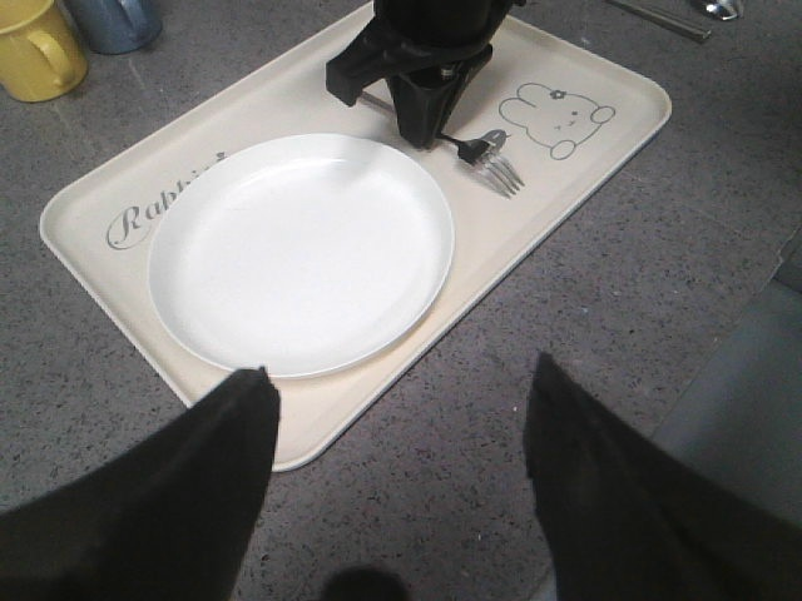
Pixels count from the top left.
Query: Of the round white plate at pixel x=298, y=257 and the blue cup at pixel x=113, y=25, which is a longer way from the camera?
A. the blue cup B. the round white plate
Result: A
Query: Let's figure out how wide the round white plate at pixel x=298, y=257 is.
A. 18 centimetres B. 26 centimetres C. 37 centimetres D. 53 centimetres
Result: A
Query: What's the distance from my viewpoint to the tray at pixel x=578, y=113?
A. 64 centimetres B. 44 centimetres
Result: B
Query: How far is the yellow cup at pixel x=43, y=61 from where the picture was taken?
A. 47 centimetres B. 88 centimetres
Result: A
